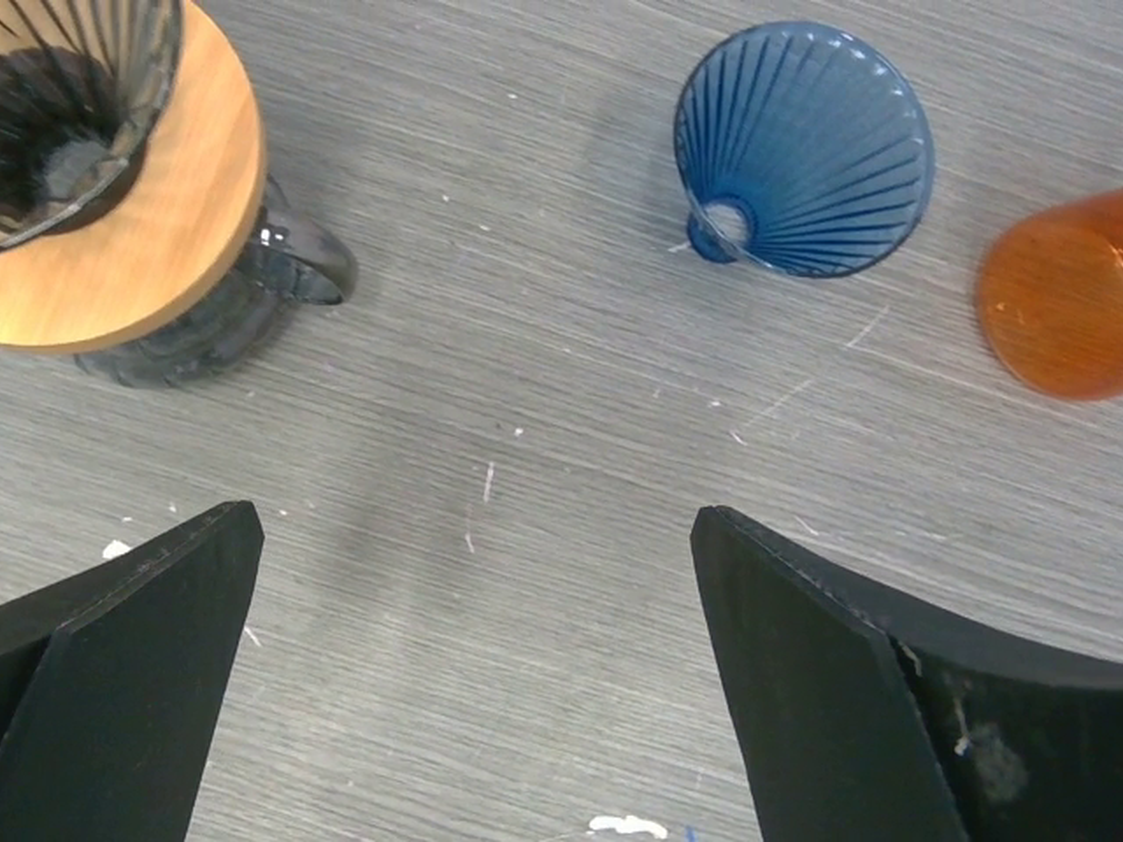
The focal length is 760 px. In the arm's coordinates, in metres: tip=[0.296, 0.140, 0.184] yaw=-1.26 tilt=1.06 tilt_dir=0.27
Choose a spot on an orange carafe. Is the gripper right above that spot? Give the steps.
Orange carafe: at (1106, 297)
Where the gripper would land: (451, 546)
Gap right in the picture ≈ 0.251 m
Gap up in the picture ≈ 0.093 m
Picture right, in the arm's axes = (cos(yaw), sin(yaw)) = (cos(-1.26), sin(-1.26)) = (0.306, -0.952)
Picture up, in the arm's axes = (-sin(yaw), cos(yaw)) = (0.952, 0.306)
Move = gap right × picture right + gap up × picture up = 0.251 × (0.306, -0.952) + 0.093 × (0.952, 0.306) = (0.165, -0.210) m
New position = tip + move = (0.296, 0.140) + (0.165, -0.210) = (0.461, -0.070) m
Distance to move = √(0.165² + (-0.210)²) = 0.267 m
Lined up (within 0.02 m)? 0.267 ≥ 0.02, so no
